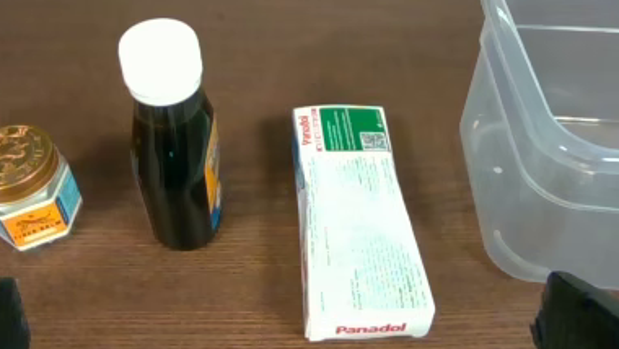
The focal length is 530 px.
Prompt: Check whether the end effector's approach axis comes within 30 mm of the white cap.
Response: No

Prompt: How much distance separates the camera from the white cap?
Response: 196 mm

Prompt: What is the Euclidean distance from the gripper fingertips to the small gold-lidded jar?
Response: 176 mm

